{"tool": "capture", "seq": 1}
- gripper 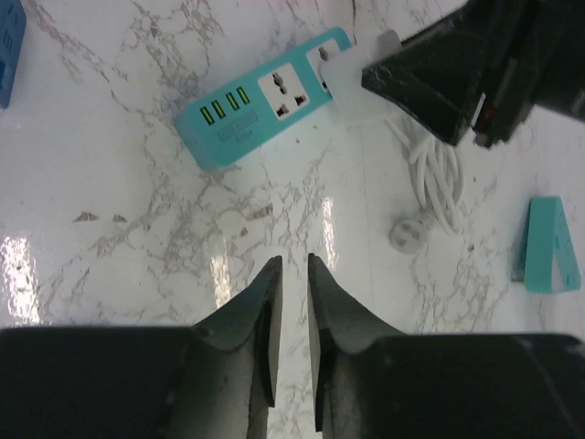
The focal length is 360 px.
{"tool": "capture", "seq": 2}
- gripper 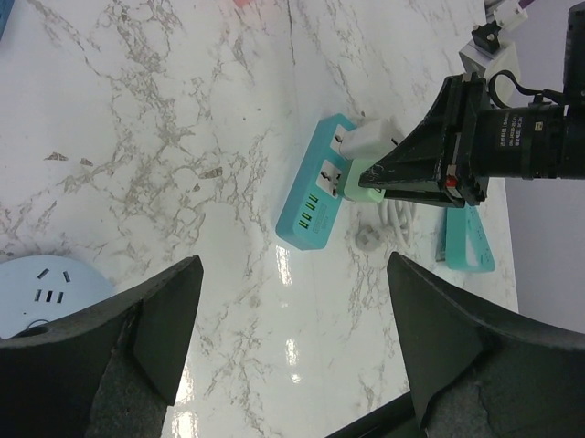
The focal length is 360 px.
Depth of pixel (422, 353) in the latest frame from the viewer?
10.8 centimeters
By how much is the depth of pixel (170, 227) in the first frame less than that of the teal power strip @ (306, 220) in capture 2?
10.9 centimeters
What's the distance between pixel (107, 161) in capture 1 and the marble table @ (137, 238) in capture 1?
5.6 centimeters
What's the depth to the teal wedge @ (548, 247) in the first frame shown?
45.3 centimeters
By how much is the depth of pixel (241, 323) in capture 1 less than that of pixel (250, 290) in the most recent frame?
28.0 centimeters
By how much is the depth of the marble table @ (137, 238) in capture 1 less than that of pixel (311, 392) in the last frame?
14.4 centimeters
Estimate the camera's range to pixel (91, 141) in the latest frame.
28.6 centimeters
